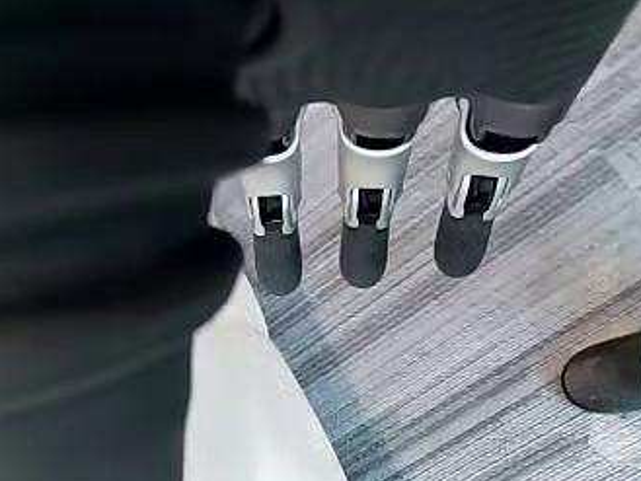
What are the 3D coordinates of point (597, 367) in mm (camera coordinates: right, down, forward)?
(247, 113, 508)

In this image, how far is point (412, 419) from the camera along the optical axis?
0.59 meters

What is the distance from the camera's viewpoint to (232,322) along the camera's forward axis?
22.53 inches

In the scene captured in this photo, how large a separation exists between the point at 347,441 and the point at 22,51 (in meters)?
0.61

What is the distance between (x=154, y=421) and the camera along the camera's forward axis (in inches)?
2.36

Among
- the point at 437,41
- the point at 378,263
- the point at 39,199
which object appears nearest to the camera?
the point at 39,199

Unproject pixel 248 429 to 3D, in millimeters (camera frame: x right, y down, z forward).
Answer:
(-57, 151, 453)

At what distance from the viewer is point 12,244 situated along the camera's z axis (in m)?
0.05

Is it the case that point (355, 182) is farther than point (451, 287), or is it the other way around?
point (451, 287)

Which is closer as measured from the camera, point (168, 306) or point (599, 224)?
point (168, 306)

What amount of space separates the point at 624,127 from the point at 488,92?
56.2cm

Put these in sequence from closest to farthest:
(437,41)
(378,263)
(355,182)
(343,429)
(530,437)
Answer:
1. (437,41)
2. (355,182)
3. (378,263)
4. (530,437)
5. (343,429)

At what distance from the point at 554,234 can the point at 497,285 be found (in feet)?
0.23

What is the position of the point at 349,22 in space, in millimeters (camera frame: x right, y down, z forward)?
(3, -23, 68)

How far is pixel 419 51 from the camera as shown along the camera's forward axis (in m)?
0.08

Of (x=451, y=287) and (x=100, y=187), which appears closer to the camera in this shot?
(x=100, y=187)

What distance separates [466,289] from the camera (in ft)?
1.97

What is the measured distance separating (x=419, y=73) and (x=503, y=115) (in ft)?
0.15

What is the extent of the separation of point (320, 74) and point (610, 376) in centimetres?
50.8

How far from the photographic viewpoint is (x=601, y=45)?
8.7 centimetres

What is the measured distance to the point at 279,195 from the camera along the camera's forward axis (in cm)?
15.6

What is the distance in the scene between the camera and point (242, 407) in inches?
18.54
